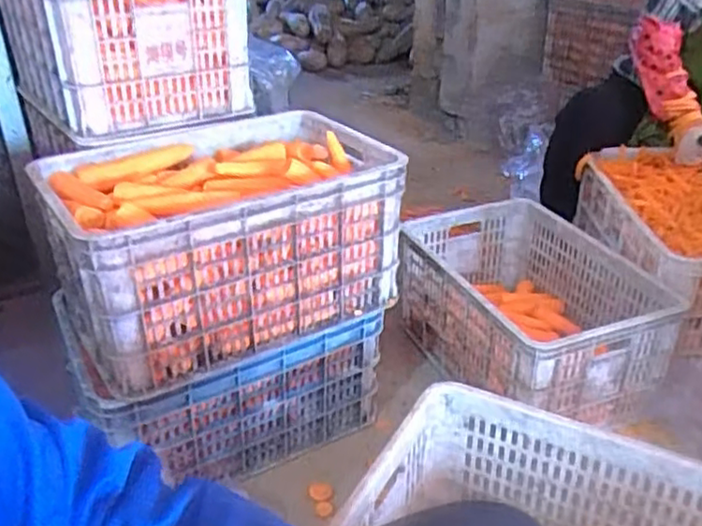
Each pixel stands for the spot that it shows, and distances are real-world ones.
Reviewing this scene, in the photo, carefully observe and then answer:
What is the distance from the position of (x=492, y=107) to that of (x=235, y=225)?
5.654 feet

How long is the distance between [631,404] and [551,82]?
1.531 meters

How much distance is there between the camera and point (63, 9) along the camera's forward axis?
43.22 inches

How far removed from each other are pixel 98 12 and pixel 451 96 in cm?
171.9

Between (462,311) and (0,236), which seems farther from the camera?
(0,236)

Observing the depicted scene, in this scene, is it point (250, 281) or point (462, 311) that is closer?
point (250, 281)

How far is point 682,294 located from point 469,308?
0.418 meters

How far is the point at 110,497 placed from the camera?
366 millimetres

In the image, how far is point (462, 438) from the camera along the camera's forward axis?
1003mm

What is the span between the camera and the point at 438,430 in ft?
3.327

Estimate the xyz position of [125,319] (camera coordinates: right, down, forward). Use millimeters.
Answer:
(-309, 78, 907)

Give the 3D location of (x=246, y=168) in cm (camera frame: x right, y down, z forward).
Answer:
(-18.1, -16.3, 114.4)

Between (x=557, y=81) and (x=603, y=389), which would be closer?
(x=603, y=389)

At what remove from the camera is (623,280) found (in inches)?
54.15

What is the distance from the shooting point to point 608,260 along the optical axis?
1.399 metres

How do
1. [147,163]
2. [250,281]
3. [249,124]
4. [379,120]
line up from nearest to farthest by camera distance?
[250,281], [147,163], [249,124], [379,120]

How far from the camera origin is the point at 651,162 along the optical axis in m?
1.732

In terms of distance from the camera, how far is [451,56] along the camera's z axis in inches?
103.44

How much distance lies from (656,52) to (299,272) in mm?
1162

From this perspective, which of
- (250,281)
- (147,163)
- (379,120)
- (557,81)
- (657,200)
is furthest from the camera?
(379,120)

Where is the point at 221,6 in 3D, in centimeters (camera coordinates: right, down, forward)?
(-24.5, -48.6, 124.8)

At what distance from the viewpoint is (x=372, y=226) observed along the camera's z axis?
3.601 feet

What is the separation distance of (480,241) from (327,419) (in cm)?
62.1
